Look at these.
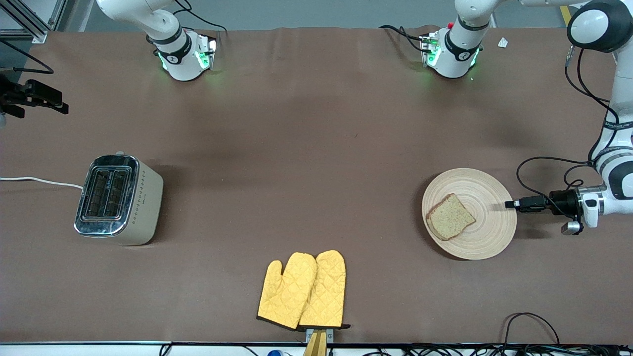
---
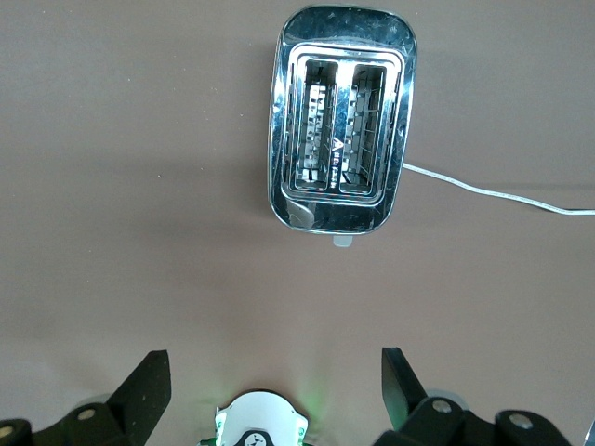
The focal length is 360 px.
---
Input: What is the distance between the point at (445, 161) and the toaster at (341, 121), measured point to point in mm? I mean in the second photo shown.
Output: 265 mm
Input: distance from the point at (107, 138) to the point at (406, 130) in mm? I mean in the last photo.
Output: 471 mm
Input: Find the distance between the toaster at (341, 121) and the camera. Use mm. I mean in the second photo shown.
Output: 395 mm
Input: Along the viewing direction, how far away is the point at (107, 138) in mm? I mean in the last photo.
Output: 582 mm
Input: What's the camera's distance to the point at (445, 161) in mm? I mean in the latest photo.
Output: 580 mm
